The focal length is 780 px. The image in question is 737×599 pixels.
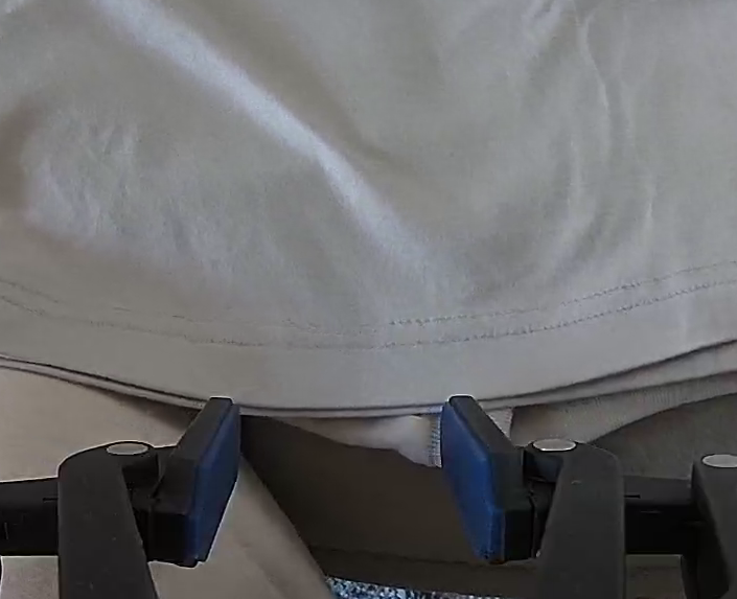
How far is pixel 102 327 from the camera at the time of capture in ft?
0.61

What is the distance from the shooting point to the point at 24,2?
0.23 m

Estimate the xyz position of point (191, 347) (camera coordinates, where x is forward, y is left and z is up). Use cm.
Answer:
(19.1, 4.4, -1.2)

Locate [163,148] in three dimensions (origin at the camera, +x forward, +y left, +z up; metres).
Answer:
(0.210, 0.057, 0.041)

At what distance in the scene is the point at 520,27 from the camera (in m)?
0.25

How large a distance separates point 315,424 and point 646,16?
0.610 feet

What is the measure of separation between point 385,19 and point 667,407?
0.487 ft

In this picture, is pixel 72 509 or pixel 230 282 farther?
pixel 230 282

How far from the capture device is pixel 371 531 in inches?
8.44

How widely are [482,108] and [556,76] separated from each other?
3.1 cm

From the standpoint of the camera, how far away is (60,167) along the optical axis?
0.661ft

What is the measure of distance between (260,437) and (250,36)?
0.12 m

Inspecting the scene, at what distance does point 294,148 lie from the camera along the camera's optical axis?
0.711 feet

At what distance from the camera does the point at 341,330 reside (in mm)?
199

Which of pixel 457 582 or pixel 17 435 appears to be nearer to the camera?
pixel 17 435

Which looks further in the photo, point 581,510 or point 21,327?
point 21,327

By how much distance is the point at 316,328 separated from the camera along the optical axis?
0.649 feet

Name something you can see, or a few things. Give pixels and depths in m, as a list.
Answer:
- pale grey folded garment (441,123): 0.226 m
